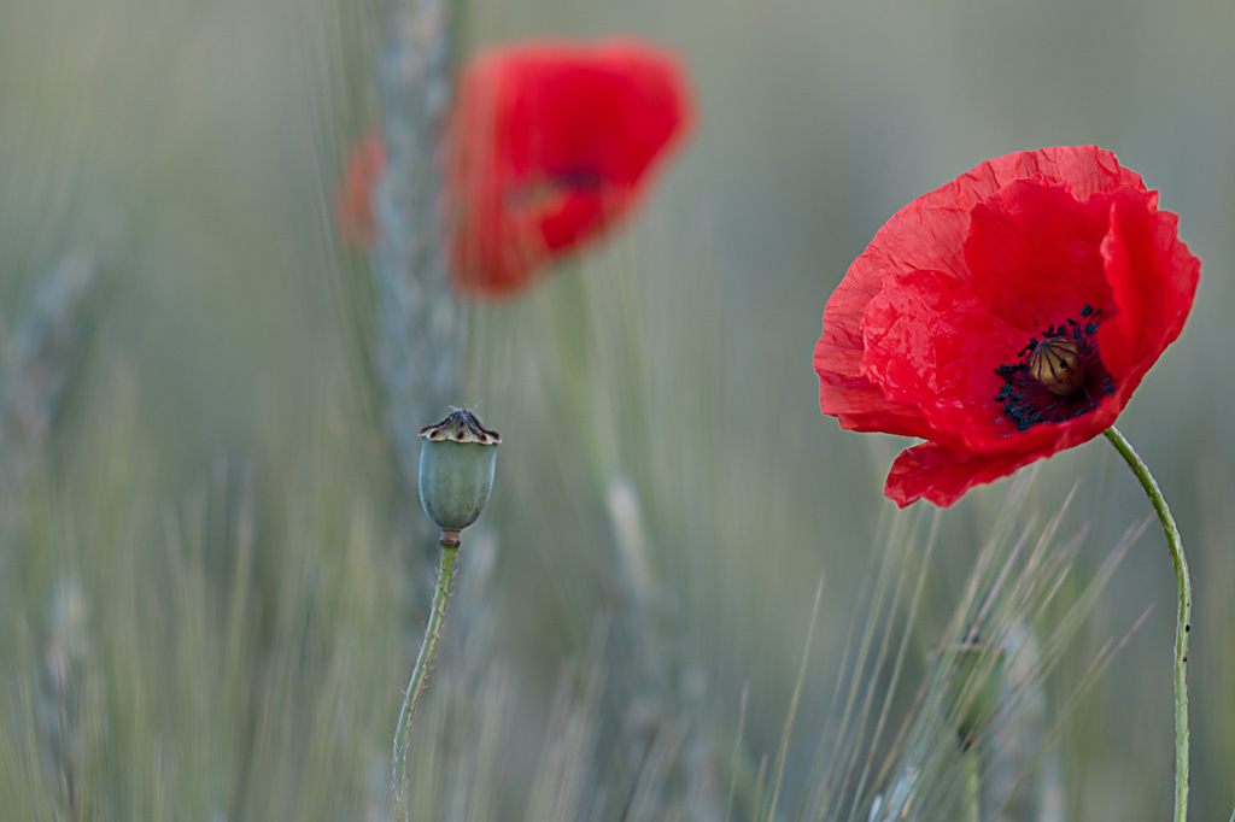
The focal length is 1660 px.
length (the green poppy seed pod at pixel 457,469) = 0.7 in.
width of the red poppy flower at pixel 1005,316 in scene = 2.2 in.
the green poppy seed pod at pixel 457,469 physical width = 0.4 in.
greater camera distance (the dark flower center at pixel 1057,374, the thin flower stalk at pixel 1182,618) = The dark flower center.
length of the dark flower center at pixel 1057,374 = 0.9 in.
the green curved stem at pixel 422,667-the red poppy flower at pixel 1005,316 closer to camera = The green curved stem.
